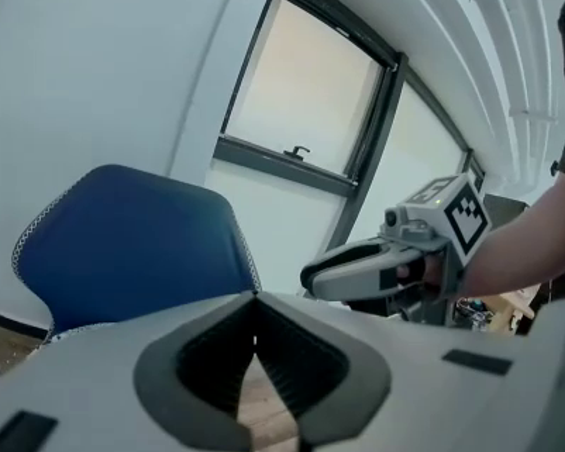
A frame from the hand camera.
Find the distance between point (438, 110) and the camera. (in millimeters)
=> Approximately 1417 mm.
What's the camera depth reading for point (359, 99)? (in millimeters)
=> It's about 1077 mm away.
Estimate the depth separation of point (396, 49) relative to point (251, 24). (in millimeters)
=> Point (396, 49) sits 556 mm further back.
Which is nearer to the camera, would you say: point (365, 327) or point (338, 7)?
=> Point (365, 327) is nearer the lens.
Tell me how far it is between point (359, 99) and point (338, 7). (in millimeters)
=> I'd say 512 mm.
